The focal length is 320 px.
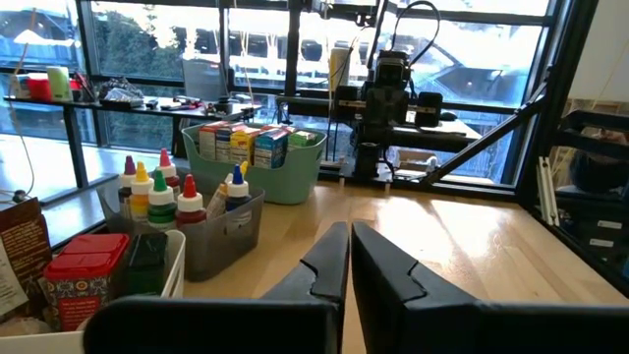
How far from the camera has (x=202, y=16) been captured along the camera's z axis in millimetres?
3073

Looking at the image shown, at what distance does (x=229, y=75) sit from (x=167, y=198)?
304.1 centimetres

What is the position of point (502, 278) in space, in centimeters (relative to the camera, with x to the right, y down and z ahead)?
(25.5, 13.5, 43.4)

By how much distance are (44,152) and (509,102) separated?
15.550ft

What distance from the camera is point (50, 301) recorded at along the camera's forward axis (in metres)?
0.254

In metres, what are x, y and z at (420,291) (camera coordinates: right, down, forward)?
(0.020, 0.021, 0.061)

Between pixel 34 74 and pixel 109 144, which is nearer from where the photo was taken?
pixel 34 74

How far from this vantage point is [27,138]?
353.0 cm

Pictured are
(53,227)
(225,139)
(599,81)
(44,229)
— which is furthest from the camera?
(53,227)

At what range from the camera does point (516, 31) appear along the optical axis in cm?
275.0

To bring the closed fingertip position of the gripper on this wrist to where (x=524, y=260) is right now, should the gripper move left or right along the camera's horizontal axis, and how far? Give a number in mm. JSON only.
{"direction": "right", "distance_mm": 308}

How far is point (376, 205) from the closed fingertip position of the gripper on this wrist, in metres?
0.554

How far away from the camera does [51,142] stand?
3581mm

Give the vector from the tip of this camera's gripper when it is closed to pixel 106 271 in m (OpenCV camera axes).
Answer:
(-0.181, 0.055, 0.146)

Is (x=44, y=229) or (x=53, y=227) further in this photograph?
(x=53, y=227)

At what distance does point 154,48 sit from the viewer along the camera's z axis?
10.564 ft

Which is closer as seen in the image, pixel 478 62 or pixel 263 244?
pixel 263 244

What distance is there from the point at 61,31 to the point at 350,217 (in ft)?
13.247

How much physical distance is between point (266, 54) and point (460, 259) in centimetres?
299.6

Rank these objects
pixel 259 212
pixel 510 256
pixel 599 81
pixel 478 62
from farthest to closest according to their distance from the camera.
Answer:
pixel 478 62 > pixel 599 81 > pixel 510 256 > pixel 259 212

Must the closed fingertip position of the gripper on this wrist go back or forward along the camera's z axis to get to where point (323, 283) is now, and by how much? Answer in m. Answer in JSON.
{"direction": "back", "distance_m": 0.045}

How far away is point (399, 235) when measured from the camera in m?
0.531

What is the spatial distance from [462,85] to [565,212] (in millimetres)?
2565

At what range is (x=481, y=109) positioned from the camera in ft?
9.848

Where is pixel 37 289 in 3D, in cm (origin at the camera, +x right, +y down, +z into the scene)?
(-23.7, 9.3, 26.7)

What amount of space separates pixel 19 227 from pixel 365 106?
1.615 ft

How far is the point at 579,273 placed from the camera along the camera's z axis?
0.460m
